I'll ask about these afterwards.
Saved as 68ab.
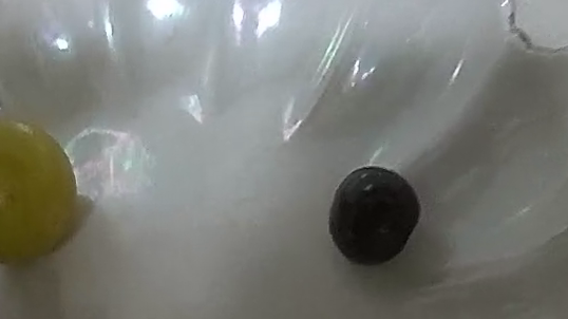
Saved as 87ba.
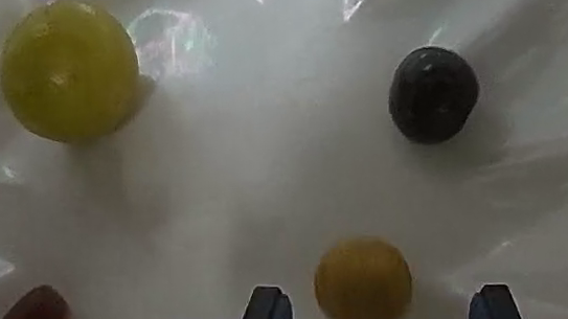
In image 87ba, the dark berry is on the right.
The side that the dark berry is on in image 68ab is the right.
